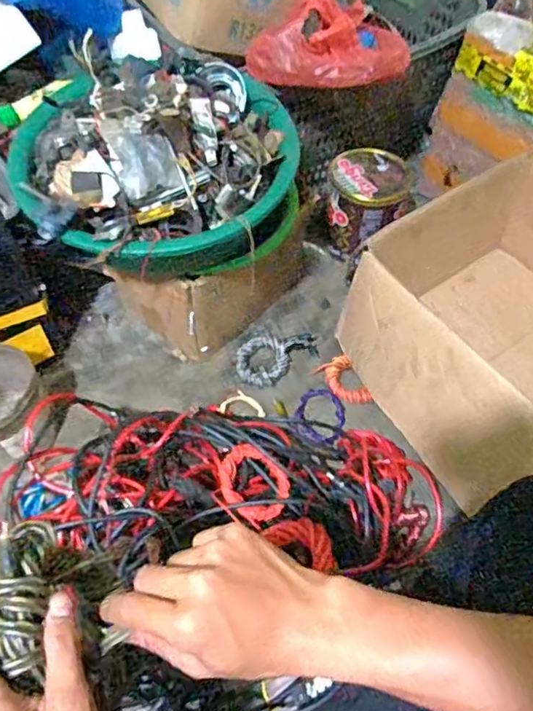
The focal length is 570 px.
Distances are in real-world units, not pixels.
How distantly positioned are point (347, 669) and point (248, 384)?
1.960ft

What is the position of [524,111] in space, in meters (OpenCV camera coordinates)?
(0.430, -0.406, 0.932)

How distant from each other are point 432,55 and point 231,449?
0.789 m

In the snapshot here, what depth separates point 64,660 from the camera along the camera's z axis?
1.047ft

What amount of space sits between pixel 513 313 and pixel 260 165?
521 millimetres

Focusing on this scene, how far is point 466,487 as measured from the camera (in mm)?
713

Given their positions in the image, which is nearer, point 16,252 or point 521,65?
point 16,252

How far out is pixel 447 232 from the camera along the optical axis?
1.017m

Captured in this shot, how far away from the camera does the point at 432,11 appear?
1.101 meters

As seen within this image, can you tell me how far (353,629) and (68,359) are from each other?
0.718 m

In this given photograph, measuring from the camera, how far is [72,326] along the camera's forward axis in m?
0.958

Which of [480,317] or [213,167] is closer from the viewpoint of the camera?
[213,167]

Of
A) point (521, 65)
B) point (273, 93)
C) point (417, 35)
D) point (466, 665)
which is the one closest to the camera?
point (466, 665)

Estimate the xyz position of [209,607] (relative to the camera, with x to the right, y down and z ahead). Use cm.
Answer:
(-3.2, 14.0, 32.0)

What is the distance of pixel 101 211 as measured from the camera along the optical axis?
2.099 ft

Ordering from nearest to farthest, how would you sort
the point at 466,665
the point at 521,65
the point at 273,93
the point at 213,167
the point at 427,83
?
the point at 466,665 < the point at 213,167 < the point at 273,93 < the point at 521,65 < the point at 427,83

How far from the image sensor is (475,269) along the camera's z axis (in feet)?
3.390

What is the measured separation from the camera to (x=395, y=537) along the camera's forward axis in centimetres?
72.1

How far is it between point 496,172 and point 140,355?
66.3 cm

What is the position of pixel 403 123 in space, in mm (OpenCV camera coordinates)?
(257, -437, 1058)

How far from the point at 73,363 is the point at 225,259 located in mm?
350

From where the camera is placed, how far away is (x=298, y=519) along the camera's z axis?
676mm

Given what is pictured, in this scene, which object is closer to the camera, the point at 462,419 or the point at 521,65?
the point at 462,419
